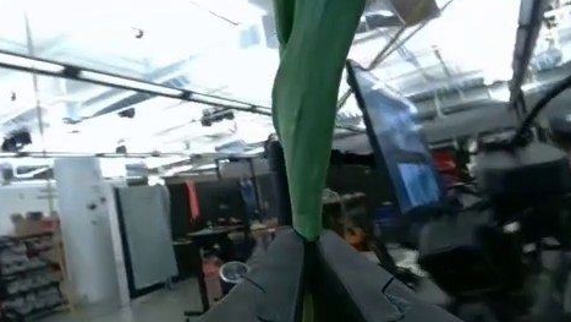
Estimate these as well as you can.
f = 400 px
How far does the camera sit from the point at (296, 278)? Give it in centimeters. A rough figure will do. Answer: 7
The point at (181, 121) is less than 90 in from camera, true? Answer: no
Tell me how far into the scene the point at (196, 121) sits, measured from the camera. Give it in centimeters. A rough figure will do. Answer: 546
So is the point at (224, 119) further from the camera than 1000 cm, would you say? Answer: no
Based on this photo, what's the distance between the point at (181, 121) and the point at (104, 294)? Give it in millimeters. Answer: 2571
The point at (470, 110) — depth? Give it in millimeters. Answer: 4540
